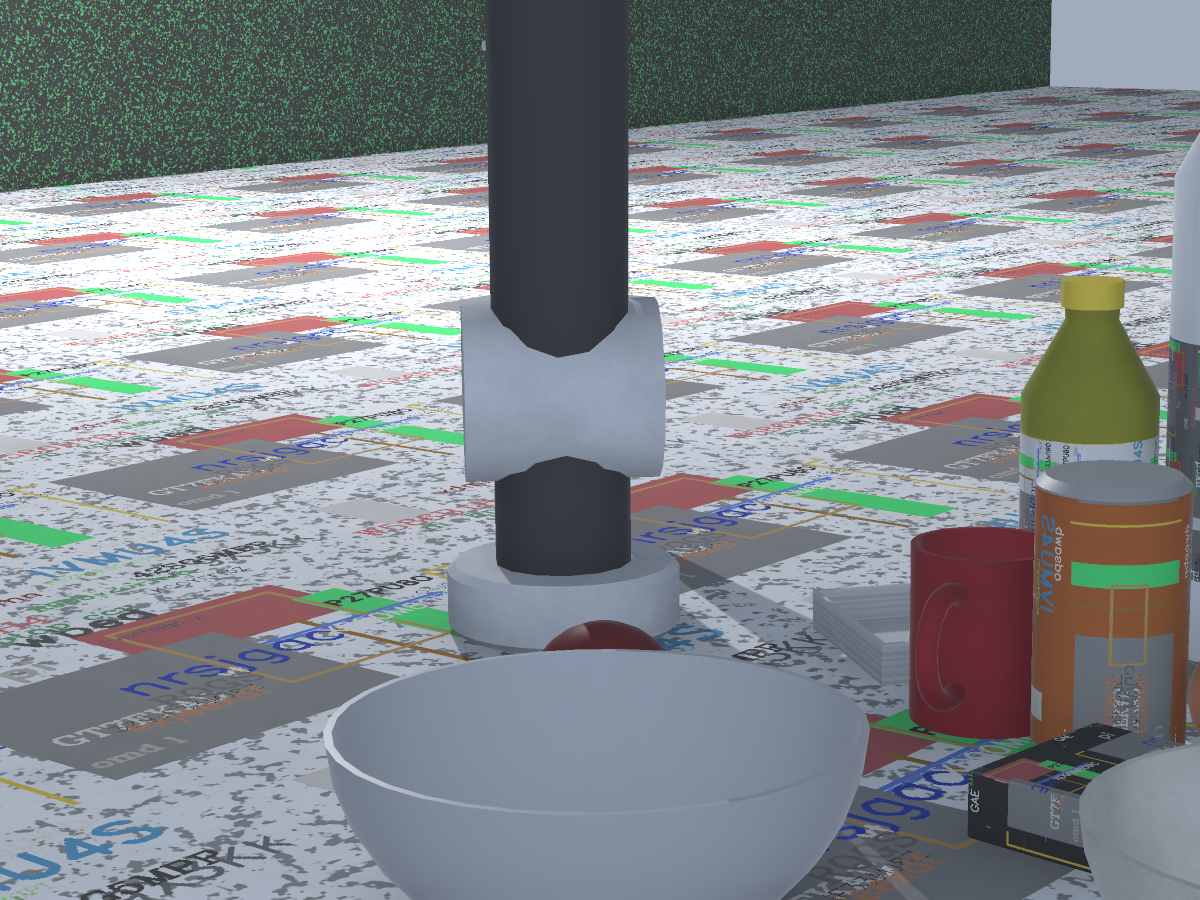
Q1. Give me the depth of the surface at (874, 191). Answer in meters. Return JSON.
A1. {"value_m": 3.56}

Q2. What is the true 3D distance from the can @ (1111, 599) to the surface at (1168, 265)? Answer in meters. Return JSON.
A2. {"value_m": 1.73}

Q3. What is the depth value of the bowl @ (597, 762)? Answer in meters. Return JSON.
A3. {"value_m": 0.98}

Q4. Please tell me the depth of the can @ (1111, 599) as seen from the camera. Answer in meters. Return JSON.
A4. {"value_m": 1.05}

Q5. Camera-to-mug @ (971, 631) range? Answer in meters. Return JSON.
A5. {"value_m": 1.10}

